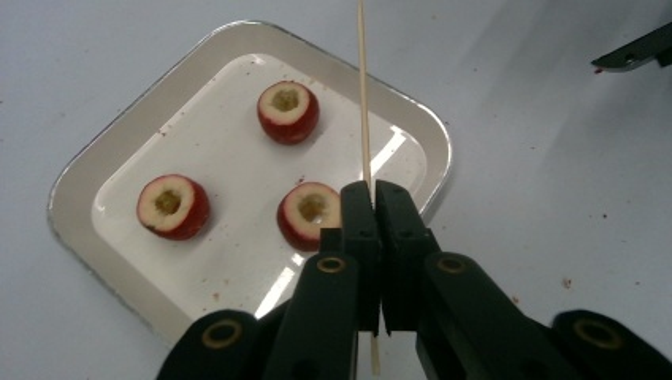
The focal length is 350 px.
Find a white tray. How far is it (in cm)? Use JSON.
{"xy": [427, 133], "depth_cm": 17.2}
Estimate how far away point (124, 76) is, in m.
0.207
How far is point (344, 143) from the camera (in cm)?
18.0
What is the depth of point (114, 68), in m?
0.209
